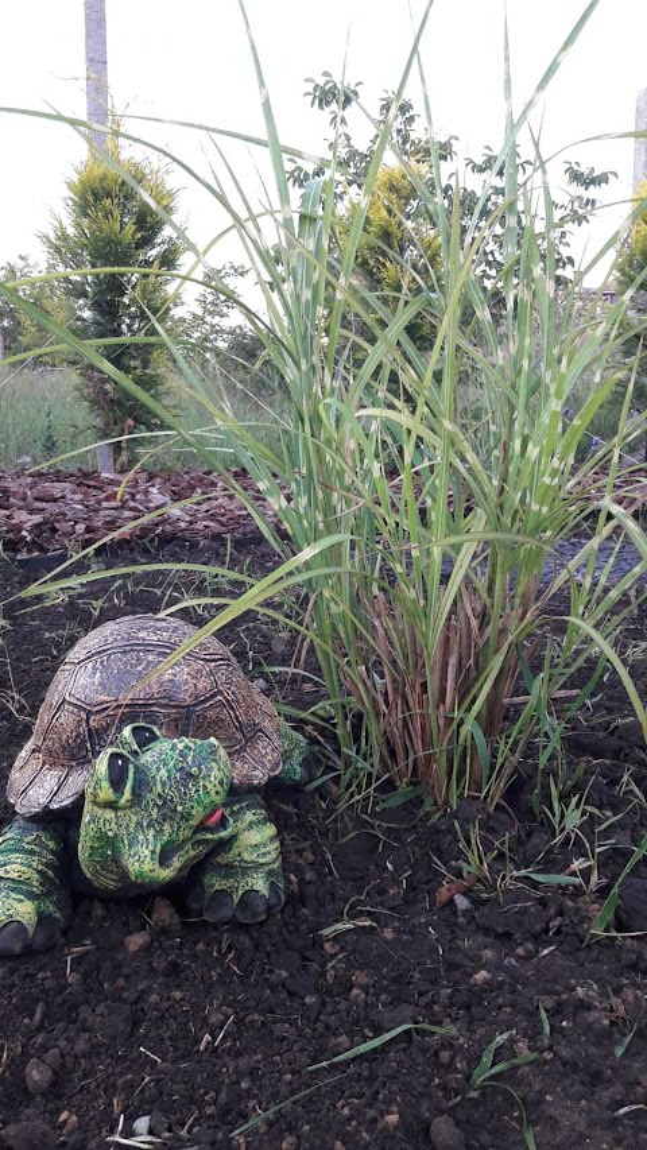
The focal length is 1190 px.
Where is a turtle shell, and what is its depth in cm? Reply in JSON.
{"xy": [155, 701], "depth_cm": 93.7}
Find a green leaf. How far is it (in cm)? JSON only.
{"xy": [380, 1042], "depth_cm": 78.4}
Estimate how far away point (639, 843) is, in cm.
95.5
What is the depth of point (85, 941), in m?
0.90
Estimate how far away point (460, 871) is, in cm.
93.4
